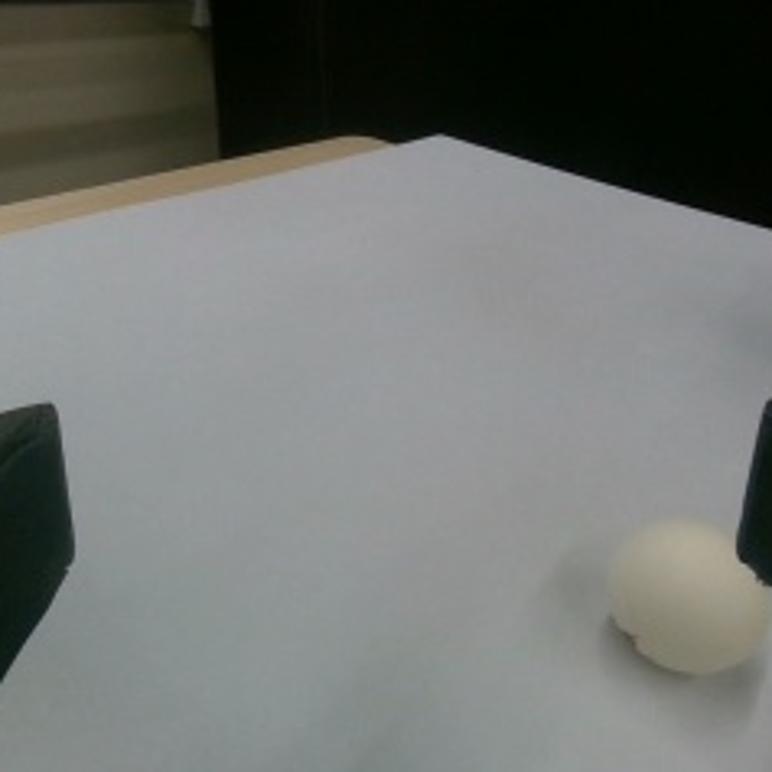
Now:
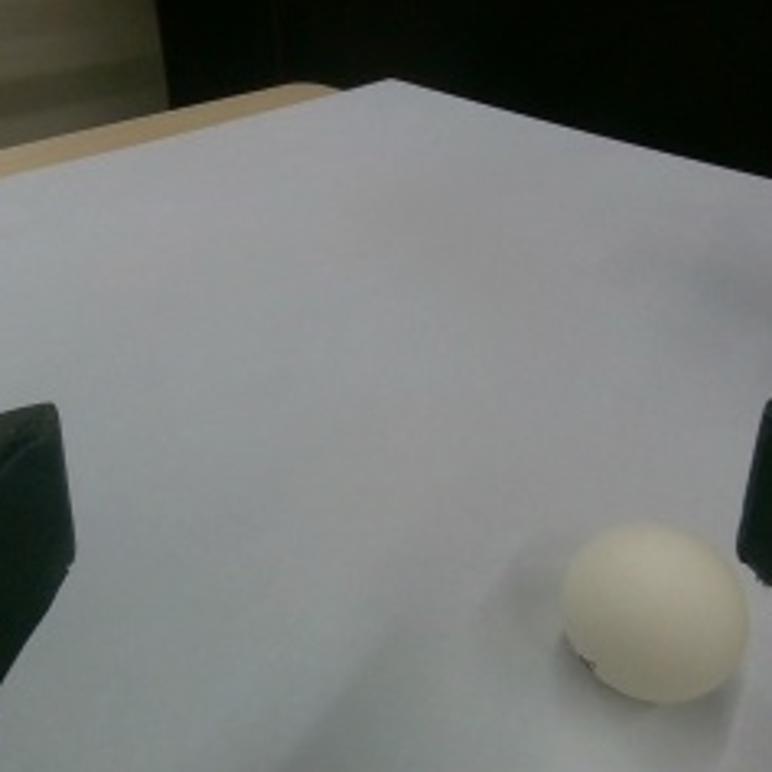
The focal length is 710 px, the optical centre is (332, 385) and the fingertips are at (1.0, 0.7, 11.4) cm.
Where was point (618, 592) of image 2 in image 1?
[658, 575]
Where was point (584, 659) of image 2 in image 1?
[628, 635]
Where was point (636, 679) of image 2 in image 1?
[674, 651]
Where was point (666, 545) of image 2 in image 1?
[700, 539]
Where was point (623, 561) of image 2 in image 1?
[663, 551]
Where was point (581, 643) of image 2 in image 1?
[626, 621]
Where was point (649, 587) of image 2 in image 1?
[686, 571]
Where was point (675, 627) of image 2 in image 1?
[708, 603]
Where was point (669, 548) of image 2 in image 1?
[702, 541]
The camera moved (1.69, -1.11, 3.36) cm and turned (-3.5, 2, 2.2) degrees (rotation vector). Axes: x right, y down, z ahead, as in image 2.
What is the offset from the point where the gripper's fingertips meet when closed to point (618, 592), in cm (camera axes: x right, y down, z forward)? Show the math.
Same point in image 1: (658, 575)
Lens distortion: small
With the camera's turn undone = (658, 575) rotated by (3.5, -2, -2.2) degrees = (630, 515)
Shift in y = 515 − 592 = -77 px
Pixels from centre = 515 − 385 = 130 px
Depth = (focal length × move down − pixels from centre × move ahead) ÷ shift = (710 × (-1.11) − 130 × 3.36) ÷ (-77) = (-788.1 − 436.8) ÷ (-77) = -1224.9 ÷ (-77) = 15.9 cm
Right of the camera = (x − centre x) × depth ÷ focal length = (618 − 332) × 15.9 ÷ 710 = 6.4 cm
Down from the camera = (y − centre y) × depth ÷ focal length = (592 − 385) × 15.9 ÷ 710 = 4.6 cm
Offset = (right, down, depth) − fingertips = (6.4, 4.6, 15.9) − (1.0, 0.7, 11.4) = (5.4, 3.9, 4.5) cm
Between the fingers? no
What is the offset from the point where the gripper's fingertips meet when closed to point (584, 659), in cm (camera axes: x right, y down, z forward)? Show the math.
Same point in image 1: (628, 635)
Lens distortion: small
With the camera's turn undone = (628, 635) rotated by (3.5, -2, -2.2) degrees = (602, 574)
Shift in y = 574 − 659 = -85 px
Pixels from centre = 574 − 385 = 189 px
Depth = (focal length × move down − pixels from centre × move ahead) ÷ shift = (710 × (-1.11) − 189 × 3.36) ÷ (-85) = (-788.1 − 635.04) ÷ (-85) = -1423.14 ÷ (-85) = 16.7 cm
Right of the camera = (x − centre x) × depth ÷ focal length = (584 − 332) × 16.7 ÷ 710 = 5.9 cm
Down from the camera = (y − centre y) × depth ÷ focal length = (659 − 385) × 16.7 ÷ 710 = 6.4 cm
Offset = (right, down, depth) − fingertips = (5.9, 6.4, 16.7) − (1.0, 0.7, 11.4) = (4.9, 5.7, 5.3) cm
Between the fingers? no
